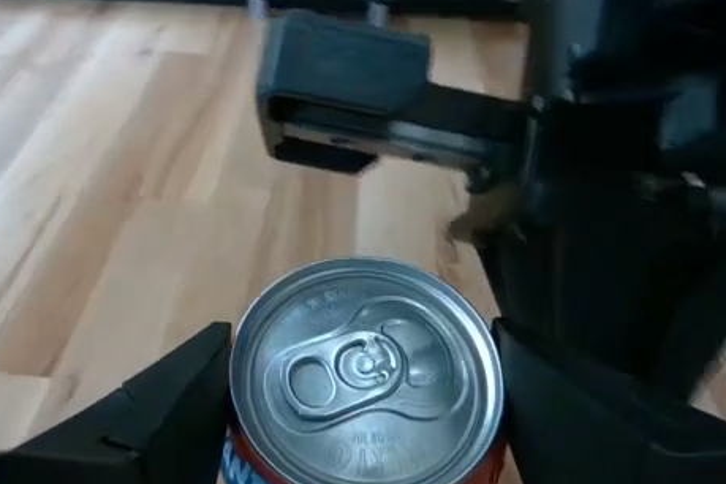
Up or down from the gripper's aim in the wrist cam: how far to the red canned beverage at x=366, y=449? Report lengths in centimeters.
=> down: 0.8
